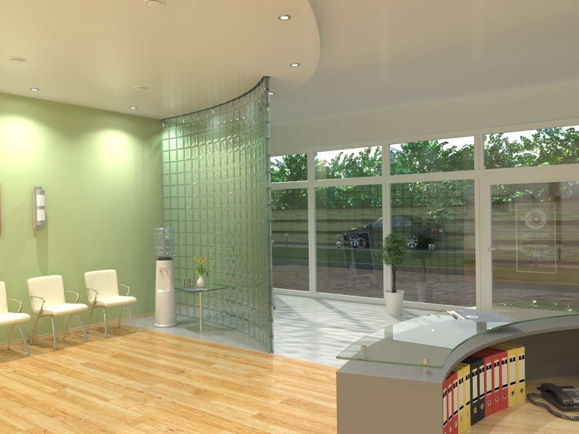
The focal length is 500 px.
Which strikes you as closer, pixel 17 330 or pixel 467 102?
pixel 17 330

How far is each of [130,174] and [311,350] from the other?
422cm

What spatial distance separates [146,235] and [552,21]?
21.3 ft

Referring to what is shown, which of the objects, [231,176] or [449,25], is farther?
[231,176]

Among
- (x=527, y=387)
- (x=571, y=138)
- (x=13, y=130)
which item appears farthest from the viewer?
(x=571, y=138)

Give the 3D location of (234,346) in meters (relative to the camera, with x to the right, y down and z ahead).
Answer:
(-0.70, 1.66, 6.41)

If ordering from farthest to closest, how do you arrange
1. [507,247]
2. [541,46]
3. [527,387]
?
[507,247], [541,46], [527,387]

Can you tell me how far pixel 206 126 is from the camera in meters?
7.88

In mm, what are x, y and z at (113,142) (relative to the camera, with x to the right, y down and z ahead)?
(-2787, -1185, 7934)

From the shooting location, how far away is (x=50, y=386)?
5.01m

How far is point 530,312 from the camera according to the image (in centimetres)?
272

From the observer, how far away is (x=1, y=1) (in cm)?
383

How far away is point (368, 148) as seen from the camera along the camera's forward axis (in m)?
9.25

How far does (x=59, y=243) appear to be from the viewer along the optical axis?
721 cm

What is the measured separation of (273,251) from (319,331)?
368 centimetres

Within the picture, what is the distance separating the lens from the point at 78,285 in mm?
7448

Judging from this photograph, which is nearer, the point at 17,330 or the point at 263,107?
the point at 263,107

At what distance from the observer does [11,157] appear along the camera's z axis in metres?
6.69

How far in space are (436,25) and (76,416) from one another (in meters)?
4.85

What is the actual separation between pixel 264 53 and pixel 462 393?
157 inches

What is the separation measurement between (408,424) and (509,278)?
6.69m

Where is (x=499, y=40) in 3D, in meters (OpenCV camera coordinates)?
(2.25, -1.88, 5.36)

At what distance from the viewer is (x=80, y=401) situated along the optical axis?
4.60m
